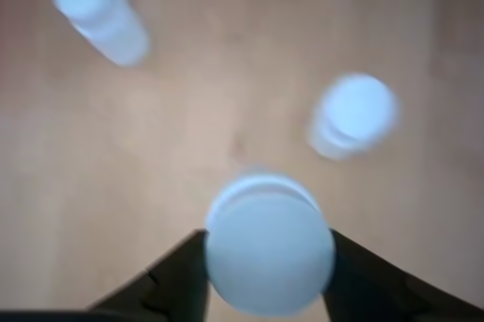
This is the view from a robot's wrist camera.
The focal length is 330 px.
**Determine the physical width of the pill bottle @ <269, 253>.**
approximately 3.4 centimetres

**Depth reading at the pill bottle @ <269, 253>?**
approximately 9.0 centimetres

